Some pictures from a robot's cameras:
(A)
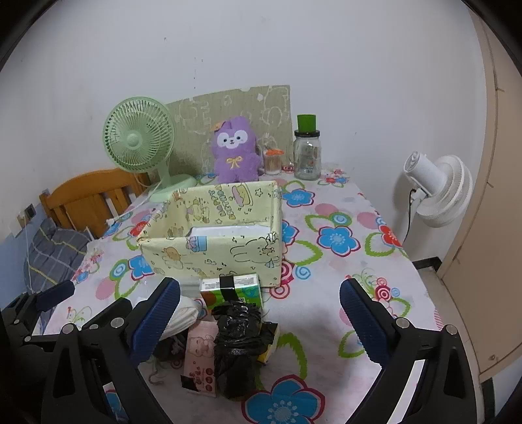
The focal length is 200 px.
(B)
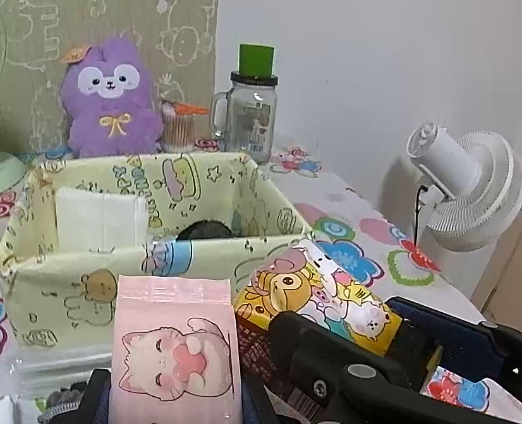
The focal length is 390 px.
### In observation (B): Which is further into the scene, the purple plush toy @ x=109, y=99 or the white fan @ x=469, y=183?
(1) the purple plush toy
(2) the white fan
2

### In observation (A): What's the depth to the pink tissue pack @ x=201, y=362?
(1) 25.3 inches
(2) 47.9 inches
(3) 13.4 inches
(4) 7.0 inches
4

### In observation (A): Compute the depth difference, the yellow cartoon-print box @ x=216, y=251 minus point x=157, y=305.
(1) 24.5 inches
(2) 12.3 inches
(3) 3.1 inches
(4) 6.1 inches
4

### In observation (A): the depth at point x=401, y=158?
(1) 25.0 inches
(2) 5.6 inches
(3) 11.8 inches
1

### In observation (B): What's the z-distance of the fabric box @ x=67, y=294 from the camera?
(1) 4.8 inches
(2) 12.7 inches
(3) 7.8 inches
3

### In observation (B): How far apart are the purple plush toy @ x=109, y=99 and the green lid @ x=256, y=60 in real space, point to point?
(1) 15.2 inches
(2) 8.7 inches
2

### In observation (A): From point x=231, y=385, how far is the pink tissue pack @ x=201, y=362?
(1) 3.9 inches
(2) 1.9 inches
2

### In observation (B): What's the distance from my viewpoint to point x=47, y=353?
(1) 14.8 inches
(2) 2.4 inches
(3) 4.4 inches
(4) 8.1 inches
4

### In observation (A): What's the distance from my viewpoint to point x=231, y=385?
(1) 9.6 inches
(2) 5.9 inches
2

